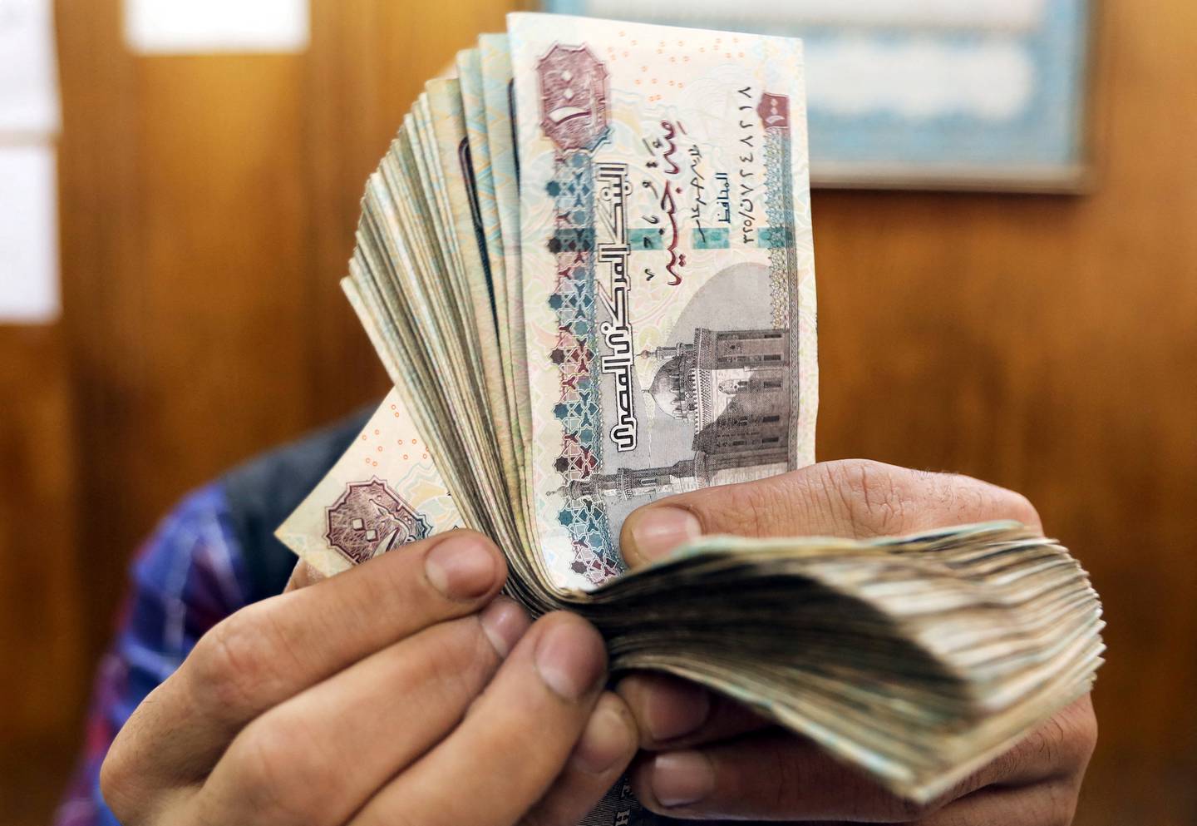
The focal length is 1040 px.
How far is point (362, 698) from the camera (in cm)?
20.7
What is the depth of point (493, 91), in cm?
24.3
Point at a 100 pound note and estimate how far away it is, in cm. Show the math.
Position in the image: (657, 269)
Edges: (619, 570), (667, 29)
Apparent size = √((667 − 619)² + (570 − 29)²) = 543 px
Actual size ≈ 13.0 cm
Depth = focal length × actual size / apparent size = 1040 × 13.0 / 543 = 24.9 cm
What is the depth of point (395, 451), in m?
0.25
